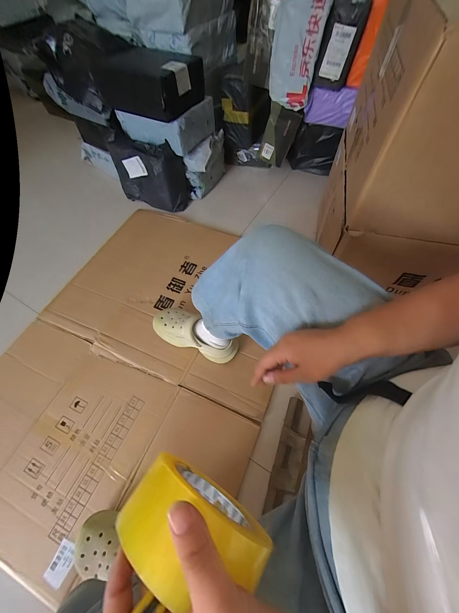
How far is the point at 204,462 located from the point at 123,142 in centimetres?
122.5

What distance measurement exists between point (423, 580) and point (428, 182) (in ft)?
1.90

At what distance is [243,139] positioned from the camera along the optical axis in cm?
119.3

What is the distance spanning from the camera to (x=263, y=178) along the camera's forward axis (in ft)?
4.41

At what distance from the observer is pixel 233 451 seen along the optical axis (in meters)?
0.67

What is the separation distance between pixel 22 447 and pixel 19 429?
0.05 m

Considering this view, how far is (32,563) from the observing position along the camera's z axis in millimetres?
568

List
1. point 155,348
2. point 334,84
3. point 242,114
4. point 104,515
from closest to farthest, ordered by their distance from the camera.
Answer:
1. point 104,515
2. point 155,348
3. point 334,84
4. point 242,114

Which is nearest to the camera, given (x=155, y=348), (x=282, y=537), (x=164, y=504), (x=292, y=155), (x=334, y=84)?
(x=164, y=504)

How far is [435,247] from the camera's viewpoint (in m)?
0.59

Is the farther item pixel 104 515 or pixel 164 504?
pixel 104 515

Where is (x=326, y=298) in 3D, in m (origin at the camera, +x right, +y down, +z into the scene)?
(0.137, -0.011, 0.348)

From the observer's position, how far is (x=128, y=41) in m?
1.06

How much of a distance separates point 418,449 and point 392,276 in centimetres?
64.5

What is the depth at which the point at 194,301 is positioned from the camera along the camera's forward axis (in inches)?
26.80

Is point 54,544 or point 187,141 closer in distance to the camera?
point 54,544

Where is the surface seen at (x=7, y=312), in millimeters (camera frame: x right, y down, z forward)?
(-909, 25, 1010)

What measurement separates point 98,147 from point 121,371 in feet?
3.79

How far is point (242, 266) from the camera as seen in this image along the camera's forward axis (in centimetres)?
39.3

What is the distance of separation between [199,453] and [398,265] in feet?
2.45

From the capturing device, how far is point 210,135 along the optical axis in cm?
110.1

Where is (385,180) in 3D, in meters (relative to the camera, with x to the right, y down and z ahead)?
(0.310, -0.249, 0.490)

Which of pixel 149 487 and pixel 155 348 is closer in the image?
pixel 149 487
